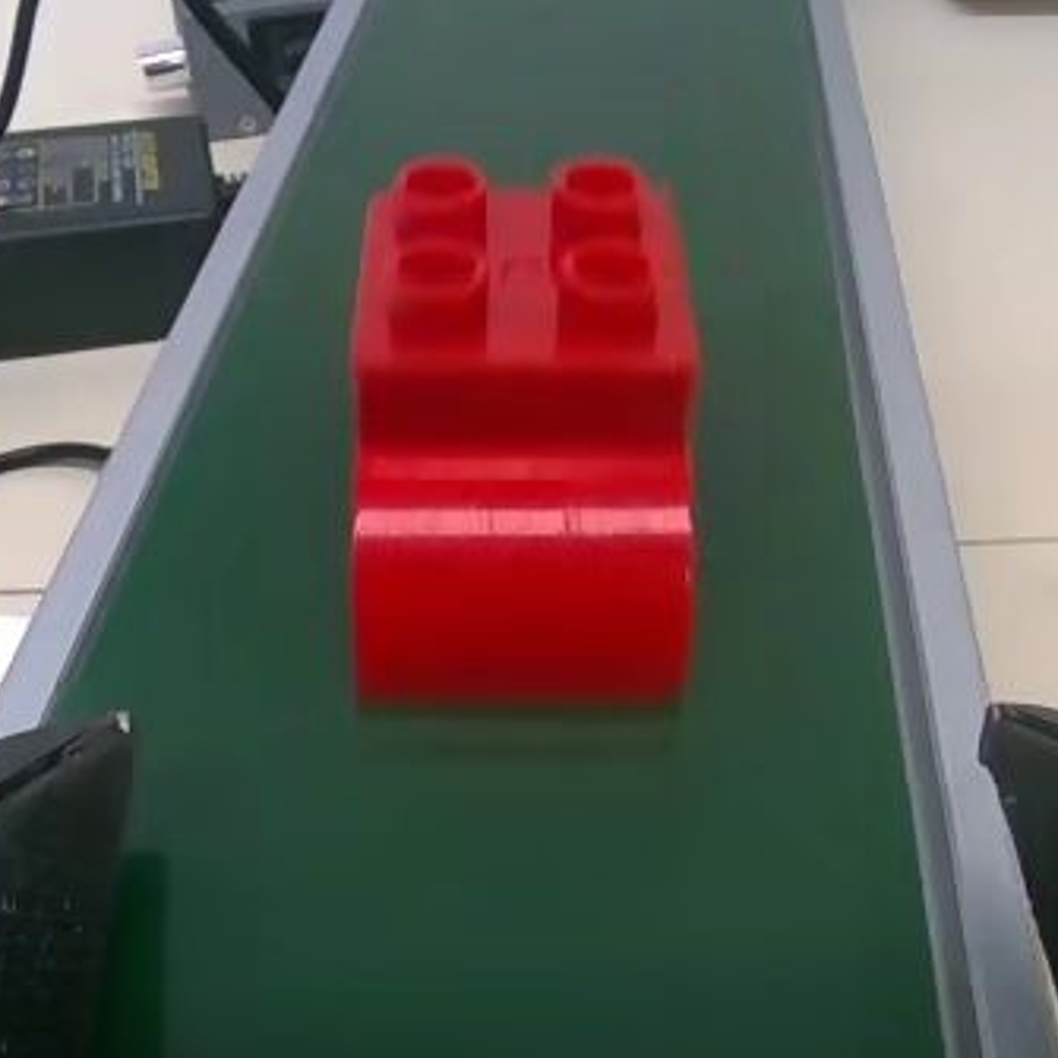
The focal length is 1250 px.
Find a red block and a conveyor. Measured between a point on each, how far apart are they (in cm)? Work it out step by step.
Red block: pixel (525, 427), depth ≈ 11.9 cm
Conveyor: pixel (525, 917), depth ≈ 10.7 cm
Offset in the image plane ≈ 4.4 cm
Depth offset = 11.9 - 10.7 = 1.2 cm
Total distance = √(offset in the image plane² + depth offset²) = √(4.4² + 1.2²) = 4.6 cm
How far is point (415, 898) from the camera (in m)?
0.109
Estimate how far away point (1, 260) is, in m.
0.284
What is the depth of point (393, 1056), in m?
0.098
